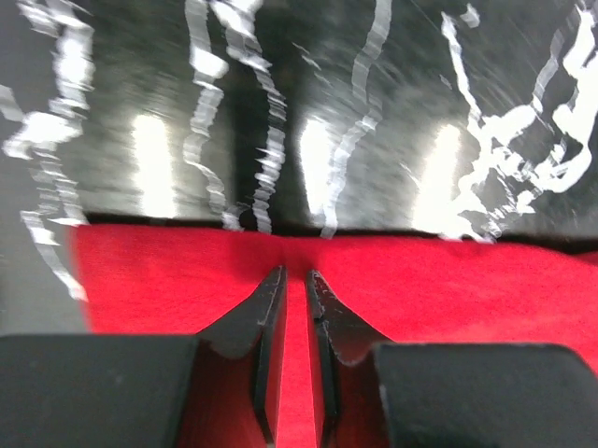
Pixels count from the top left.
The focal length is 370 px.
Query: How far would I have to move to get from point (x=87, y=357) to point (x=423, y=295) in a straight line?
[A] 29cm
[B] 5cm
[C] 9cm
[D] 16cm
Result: D
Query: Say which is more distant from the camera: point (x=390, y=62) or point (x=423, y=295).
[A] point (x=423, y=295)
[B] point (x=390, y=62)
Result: A
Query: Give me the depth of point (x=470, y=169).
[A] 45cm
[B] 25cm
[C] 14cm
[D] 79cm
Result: C
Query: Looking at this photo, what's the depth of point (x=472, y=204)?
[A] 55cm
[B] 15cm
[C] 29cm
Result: B
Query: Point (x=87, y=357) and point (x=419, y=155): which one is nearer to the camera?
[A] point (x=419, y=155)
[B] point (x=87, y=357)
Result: B
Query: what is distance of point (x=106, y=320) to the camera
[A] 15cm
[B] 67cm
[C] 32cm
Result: A
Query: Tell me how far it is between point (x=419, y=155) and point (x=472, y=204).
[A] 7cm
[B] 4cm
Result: B
